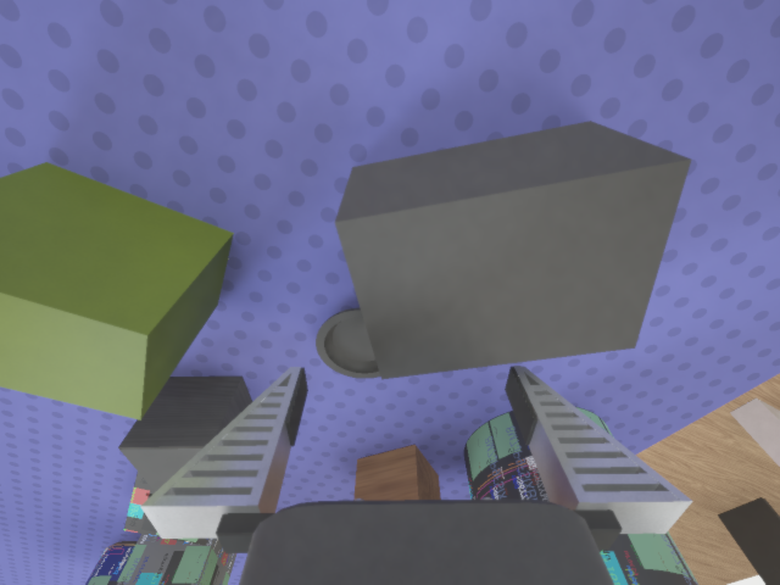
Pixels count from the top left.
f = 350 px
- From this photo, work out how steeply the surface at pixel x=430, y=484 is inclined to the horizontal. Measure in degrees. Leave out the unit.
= 90
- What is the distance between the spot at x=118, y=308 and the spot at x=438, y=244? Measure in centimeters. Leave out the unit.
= 9.8
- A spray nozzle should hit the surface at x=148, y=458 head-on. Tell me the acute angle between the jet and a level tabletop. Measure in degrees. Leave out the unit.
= 90
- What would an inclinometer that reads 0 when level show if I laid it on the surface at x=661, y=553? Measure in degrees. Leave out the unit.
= 89
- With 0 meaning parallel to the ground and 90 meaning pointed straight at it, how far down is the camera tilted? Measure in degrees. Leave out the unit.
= 55
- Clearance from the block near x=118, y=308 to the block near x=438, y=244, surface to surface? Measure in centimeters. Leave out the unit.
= 6.0
